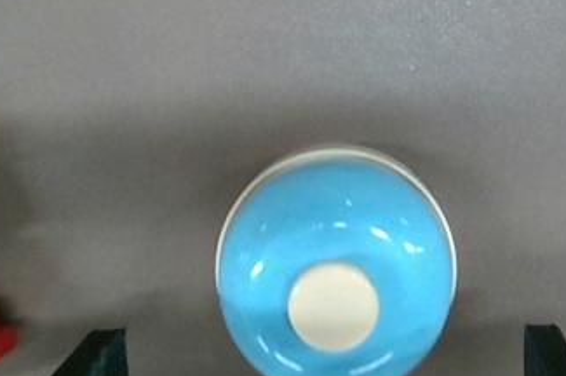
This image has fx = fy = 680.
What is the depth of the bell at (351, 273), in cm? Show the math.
Actual size ≈ 5.8 cm
Endpoints: (216, 273), (455, 273)
Size in pixels = 455 − 216 = 239 px
Depth = focal length × actual size ÷ size in pixels = 680 × 5.8 ÷ 239 = 16.5 cm
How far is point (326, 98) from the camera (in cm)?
18.7
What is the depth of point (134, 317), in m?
0.187
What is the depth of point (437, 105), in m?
0.188
